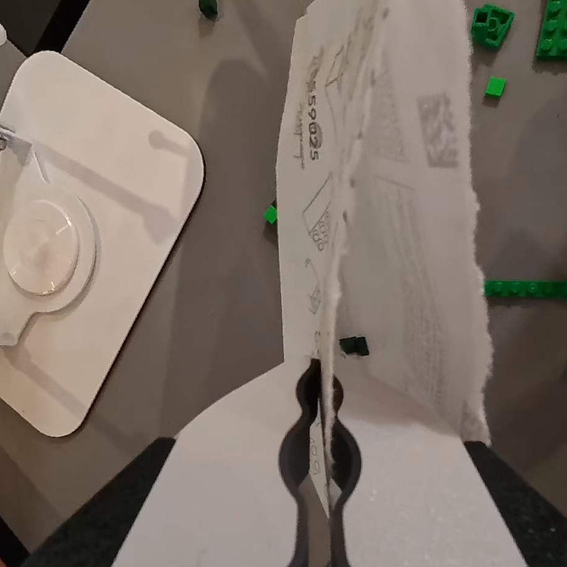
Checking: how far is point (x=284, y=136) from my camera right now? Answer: Around 16cm.
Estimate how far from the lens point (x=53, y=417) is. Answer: 35cm or so.
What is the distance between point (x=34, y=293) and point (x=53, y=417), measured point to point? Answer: I get 9cm.
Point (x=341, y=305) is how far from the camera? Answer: Maybe 12cm.
